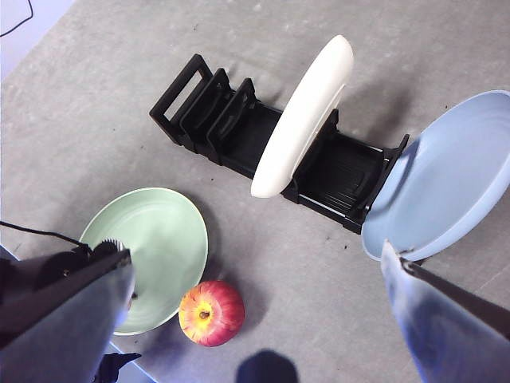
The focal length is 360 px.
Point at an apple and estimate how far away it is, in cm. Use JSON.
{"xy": [211, 309], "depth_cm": 39.3}
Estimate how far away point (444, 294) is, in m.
0.098
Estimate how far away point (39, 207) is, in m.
0.587
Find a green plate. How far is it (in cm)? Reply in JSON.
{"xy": [156, 223], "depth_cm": 52.2}
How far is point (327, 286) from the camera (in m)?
0.434
